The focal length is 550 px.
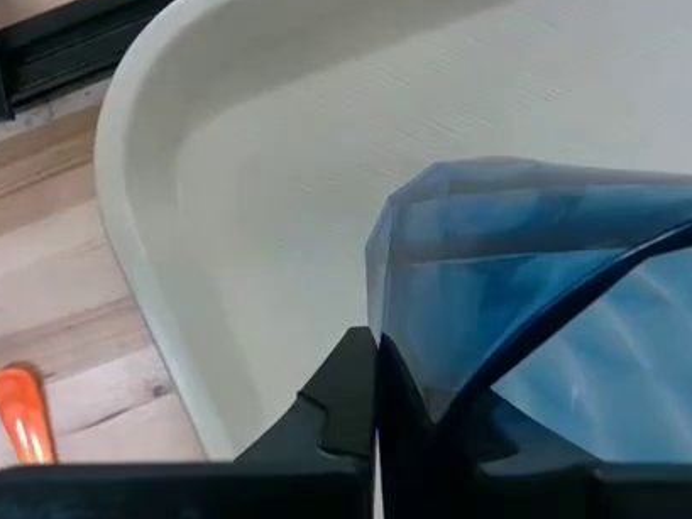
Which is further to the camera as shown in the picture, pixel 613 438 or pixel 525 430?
pixel 613 438

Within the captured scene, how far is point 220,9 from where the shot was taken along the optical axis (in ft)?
0.57

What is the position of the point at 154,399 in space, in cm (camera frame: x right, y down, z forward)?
(-7.2, 5.3, 20.6)

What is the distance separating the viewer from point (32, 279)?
0.651 feet

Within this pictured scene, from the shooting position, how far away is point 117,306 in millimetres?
201

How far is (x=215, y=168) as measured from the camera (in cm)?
19.7

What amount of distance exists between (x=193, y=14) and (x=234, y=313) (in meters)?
0.10

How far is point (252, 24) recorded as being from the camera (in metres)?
0.18

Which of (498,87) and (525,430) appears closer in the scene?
(525,430)

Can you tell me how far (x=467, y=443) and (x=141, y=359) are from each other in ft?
0.55

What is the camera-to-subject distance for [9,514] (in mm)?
35

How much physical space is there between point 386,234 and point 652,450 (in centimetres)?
10.7

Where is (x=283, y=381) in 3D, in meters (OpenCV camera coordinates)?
(-0.024, 0.046, 0.207)

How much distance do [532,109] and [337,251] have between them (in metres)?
0.09

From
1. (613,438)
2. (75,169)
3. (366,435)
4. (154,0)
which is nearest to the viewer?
(366,435)

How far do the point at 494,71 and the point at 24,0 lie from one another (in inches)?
6.57

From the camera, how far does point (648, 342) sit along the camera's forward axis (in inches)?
5.65

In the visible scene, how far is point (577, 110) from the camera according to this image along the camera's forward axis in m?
0.20

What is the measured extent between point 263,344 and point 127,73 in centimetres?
10.3

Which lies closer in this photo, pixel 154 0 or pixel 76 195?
pixel 154 0

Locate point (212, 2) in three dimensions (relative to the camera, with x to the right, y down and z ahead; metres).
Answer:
(-0.042, -0.081, 0.172)

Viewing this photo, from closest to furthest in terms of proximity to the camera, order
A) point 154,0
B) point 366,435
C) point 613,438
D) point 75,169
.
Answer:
point 366,435
point 613,438
point 154,0
point 75,169

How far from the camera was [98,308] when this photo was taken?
7.91 inches
